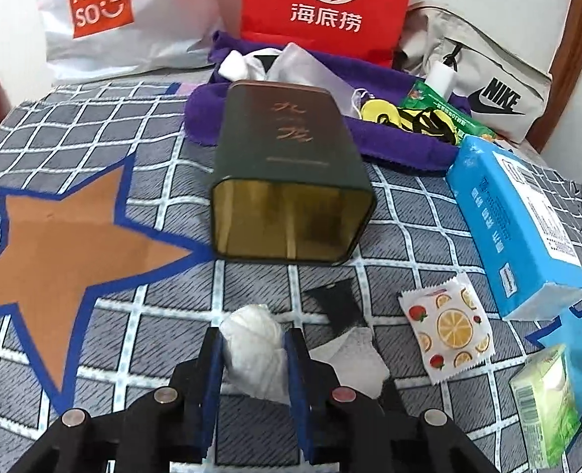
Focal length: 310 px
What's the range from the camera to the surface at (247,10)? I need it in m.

0.328 m.

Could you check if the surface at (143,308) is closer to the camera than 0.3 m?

Yes.

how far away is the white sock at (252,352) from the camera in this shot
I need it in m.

0.105 m.

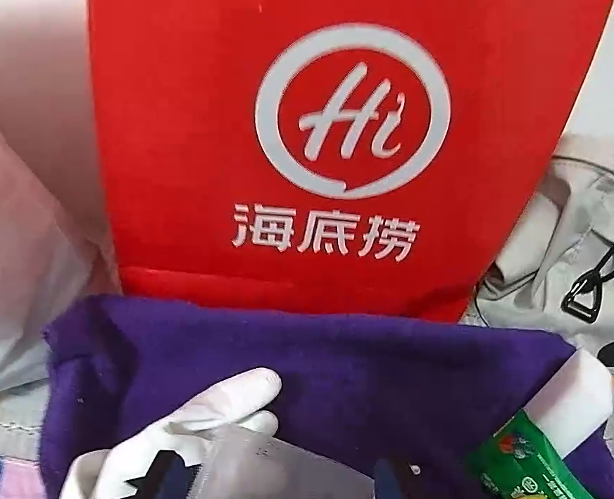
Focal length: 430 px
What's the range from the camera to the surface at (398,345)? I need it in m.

0.261 m.

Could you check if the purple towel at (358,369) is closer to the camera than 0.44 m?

Yes.

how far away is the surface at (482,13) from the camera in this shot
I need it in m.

0.153 m.

